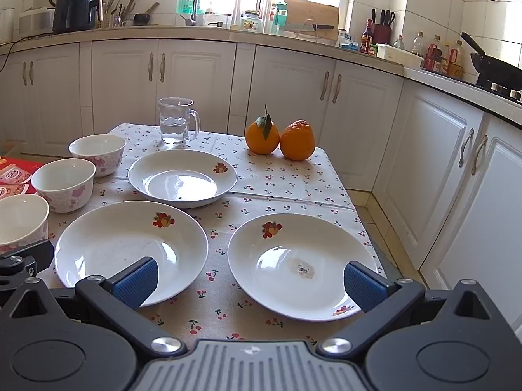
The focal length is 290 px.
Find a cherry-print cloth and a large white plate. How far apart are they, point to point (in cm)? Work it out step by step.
Cherry-print cloth: pixel (273, 185), depth ≈ 54.4 cm
Large white plate: pixel (178, 178), depth ≈ 50.2 cm
Gap in the image plane ≈ 17.0 cm
Depth gap = 54.4 - 50.2 = 4.2 cm
Distance = √(gap in the image plane² + depth gap²) = √(17.0² + 4.2²) = 17.5 cm
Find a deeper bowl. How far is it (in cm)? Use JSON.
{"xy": [14, 222], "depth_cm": 29.2}
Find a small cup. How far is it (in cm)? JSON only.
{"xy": [68, 174], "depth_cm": 40.9}
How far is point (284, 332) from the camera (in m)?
0.269
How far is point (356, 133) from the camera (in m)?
1.398
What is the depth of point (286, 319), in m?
0.284
